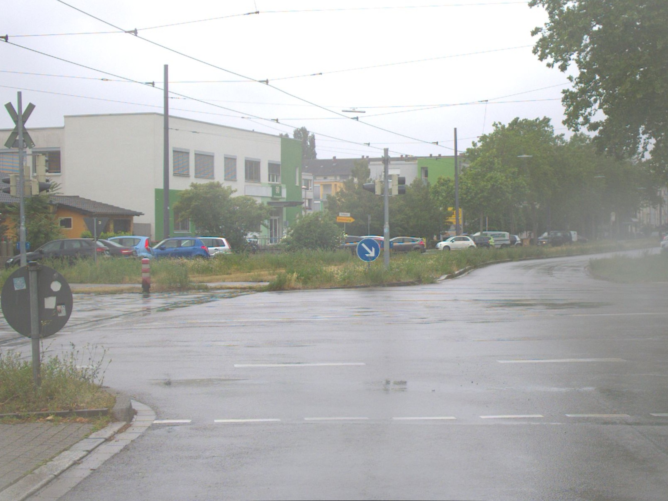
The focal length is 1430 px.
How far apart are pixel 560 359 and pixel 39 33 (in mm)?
8506

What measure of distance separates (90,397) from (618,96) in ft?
158

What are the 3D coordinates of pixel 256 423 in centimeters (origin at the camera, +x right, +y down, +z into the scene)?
(-59, 131, 1089)

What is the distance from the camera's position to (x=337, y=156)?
118 feet

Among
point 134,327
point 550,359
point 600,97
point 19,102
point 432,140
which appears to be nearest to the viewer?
point 550,359

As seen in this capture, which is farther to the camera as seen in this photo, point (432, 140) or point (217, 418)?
point (432, 140)

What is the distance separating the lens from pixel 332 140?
36032 mm

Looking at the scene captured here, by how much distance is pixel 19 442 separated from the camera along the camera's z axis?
9.85 metres

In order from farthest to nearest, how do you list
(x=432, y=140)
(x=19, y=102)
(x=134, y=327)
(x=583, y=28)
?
(x=583, y=28) > (x=19, y=102) > (x=432, y=140) > (x=134, y=327)

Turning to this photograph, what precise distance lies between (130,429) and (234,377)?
3.83 meters

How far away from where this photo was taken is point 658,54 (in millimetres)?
48911

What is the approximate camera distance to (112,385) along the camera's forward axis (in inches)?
482

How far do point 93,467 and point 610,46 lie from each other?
4789cm

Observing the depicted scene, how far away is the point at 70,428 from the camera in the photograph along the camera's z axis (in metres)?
10.6

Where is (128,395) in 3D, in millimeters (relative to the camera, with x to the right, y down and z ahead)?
(-1663, 1162, 11597)

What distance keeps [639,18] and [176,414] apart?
40.2m

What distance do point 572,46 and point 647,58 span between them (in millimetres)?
2753

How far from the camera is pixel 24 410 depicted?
432 inches

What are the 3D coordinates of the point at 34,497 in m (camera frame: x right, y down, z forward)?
(-1.71, 1.40, 8.21)

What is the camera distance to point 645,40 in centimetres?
4927

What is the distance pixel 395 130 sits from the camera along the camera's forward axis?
36.0 meters

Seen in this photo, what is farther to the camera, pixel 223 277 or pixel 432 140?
pixel 223 277

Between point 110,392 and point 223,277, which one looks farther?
point 223,277
